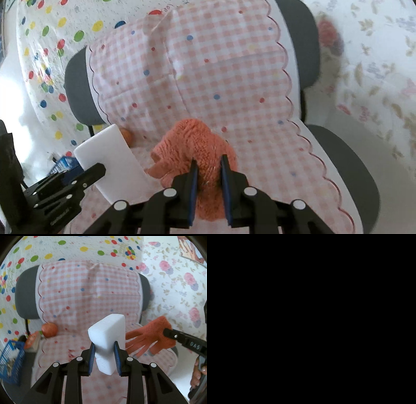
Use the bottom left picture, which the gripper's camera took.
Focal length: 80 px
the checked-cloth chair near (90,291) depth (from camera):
33.0 cm.
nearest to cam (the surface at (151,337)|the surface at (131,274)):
The surface at (151,337).
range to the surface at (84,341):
30.2 cm.
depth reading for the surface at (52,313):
30.3 cm.
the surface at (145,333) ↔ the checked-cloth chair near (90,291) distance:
27.7 cm.
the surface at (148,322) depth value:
70.6 cm.
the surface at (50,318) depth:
31.3 cm.
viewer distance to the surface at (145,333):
17.6 cm.
